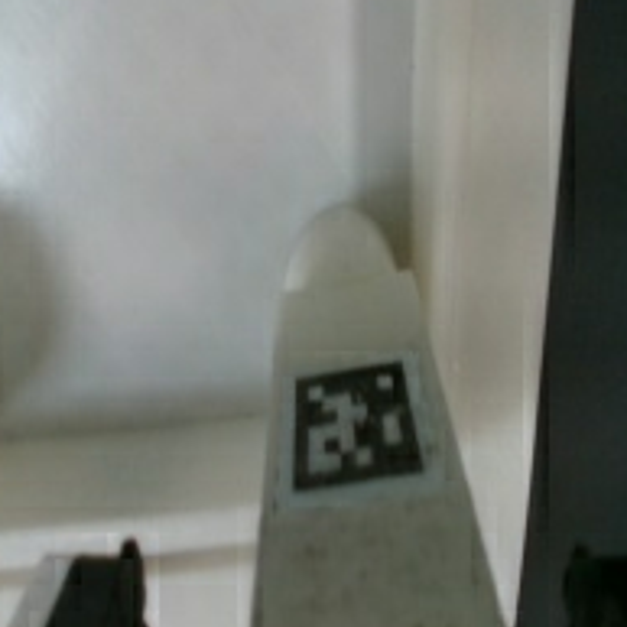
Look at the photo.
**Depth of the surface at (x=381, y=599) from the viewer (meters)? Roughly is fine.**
0.07

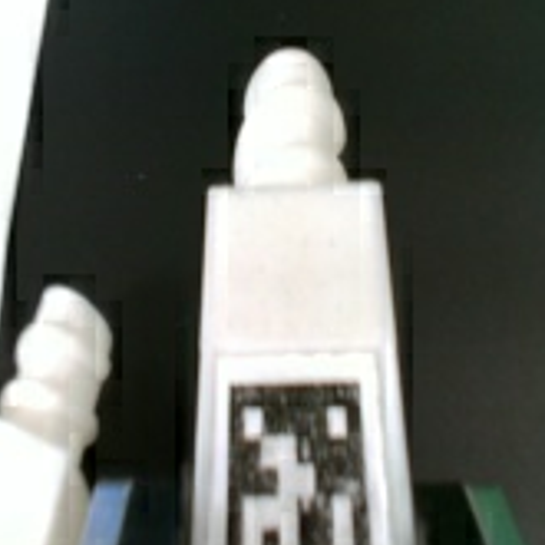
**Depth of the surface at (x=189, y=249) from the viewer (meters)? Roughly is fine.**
0.17

